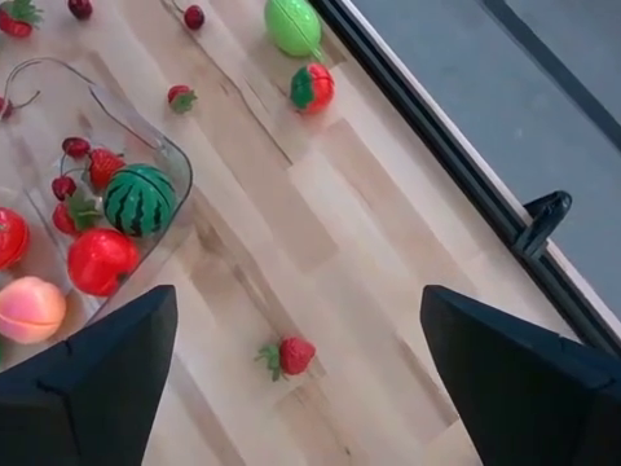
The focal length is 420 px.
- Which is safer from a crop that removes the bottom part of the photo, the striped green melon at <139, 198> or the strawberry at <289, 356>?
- the striped green melon
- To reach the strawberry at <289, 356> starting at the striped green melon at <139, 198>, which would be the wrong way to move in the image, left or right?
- left
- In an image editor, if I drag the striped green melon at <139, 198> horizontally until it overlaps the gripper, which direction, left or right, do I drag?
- right
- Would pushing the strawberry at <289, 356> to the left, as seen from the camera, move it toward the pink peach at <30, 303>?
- yes
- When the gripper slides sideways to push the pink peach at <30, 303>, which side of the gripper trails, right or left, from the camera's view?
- right
